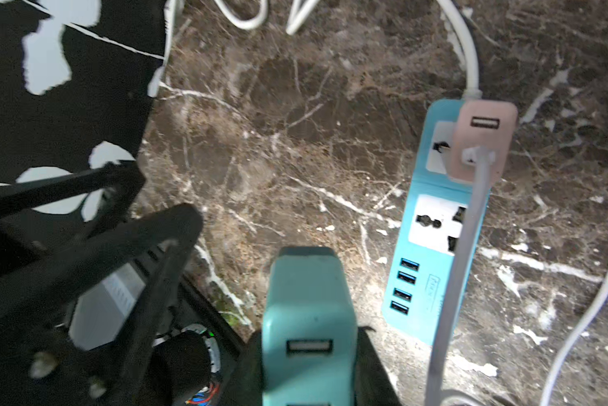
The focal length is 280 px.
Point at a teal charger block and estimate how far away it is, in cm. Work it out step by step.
Position in the image: (310, 325)
Opposite edges: (262, 335), (356, 335)
Size in the image = 356 - 262 = 94 px
Physical size ≈ 2.5 cm
Depth = focal length * physical size / size in the image = 280 * 2.5 / 94 = 7.4 cm
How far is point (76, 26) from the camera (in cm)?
34.5
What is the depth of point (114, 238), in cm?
9.6
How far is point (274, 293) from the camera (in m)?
0.078
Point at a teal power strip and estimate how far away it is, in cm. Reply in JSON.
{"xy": [438, 197], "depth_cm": 19.2}
